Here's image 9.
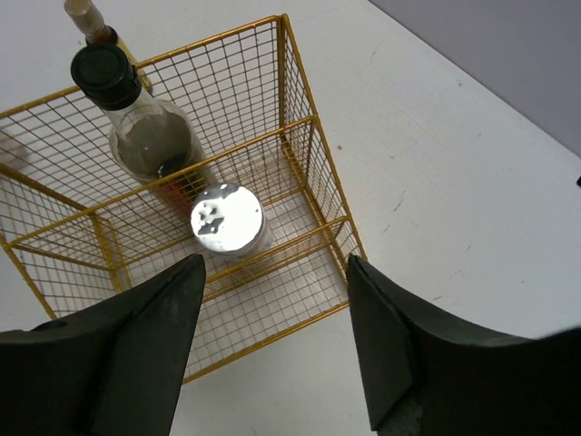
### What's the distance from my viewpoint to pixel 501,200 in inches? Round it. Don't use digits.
Nineteen inches

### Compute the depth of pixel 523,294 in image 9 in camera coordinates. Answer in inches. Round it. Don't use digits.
Eighteen inches

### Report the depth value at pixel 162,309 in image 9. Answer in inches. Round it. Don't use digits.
Four inches

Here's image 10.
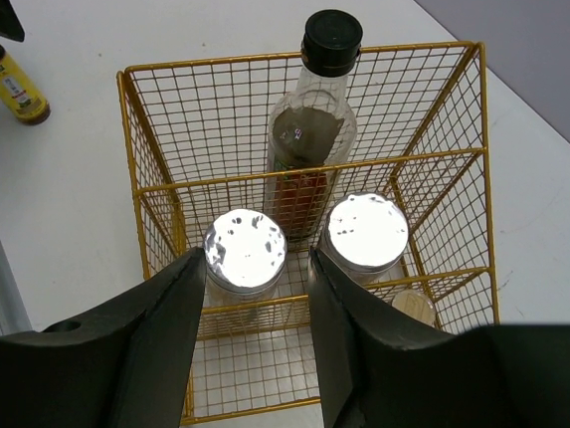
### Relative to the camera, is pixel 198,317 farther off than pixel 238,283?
Nope

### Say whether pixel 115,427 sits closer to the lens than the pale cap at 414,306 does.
Yep

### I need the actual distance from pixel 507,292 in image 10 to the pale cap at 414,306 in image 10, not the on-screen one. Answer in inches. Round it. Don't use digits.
Eleven inches

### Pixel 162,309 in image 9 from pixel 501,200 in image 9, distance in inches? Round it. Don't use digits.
Twenty inches

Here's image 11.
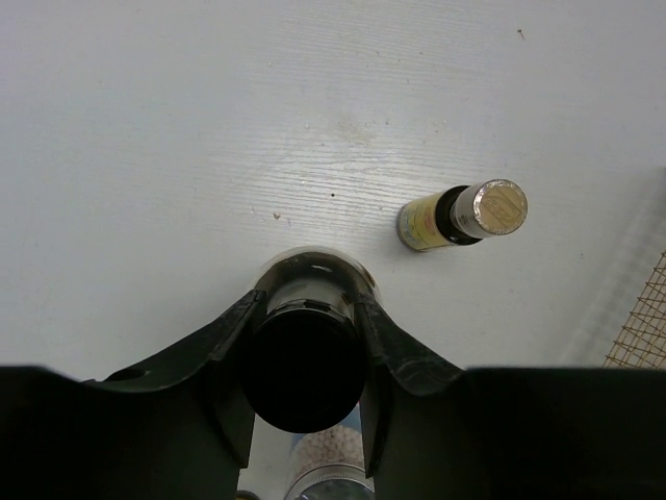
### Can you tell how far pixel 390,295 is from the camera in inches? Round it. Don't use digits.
Fourteen inches

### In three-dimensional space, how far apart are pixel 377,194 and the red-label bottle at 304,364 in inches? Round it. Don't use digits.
Ten inches

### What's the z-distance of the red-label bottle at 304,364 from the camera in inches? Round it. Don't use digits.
Four inches

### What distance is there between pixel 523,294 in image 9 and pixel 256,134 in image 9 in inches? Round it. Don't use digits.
Sixteen inches

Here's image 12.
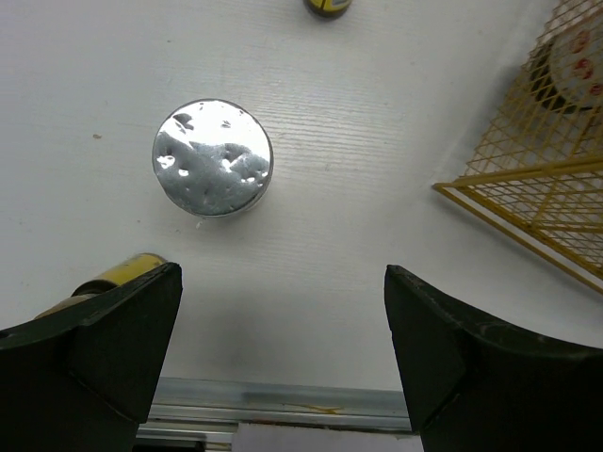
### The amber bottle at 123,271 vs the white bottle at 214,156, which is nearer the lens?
The white bottle

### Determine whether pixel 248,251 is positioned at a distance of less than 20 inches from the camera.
Yep

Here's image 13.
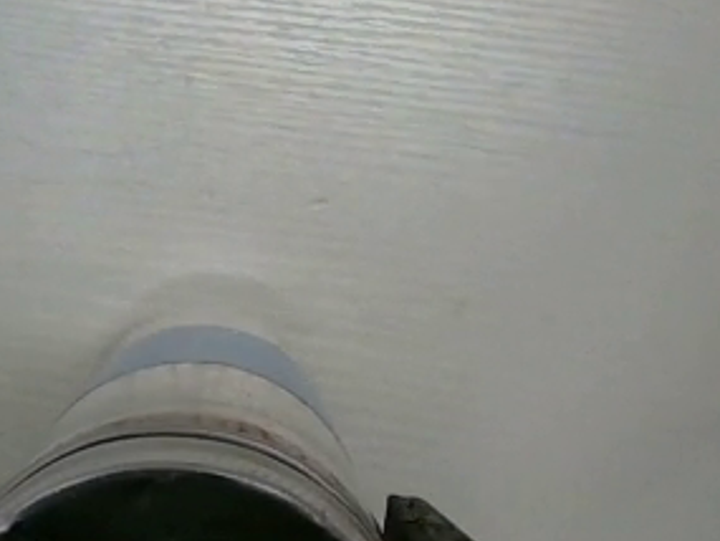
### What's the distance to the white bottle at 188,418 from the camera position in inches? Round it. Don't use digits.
Five inches

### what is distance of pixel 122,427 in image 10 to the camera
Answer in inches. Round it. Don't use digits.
Three inches

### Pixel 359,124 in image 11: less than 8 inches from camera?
Nope

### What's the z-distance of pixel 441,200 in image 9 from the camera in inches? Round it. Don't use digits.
Nineteen inches

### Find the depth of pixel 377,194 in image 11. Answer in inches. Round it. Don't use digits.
Fourteen inches

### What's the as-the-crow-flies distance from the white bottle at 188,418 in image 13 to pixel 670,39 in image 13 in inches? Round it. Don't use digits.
Eight inches

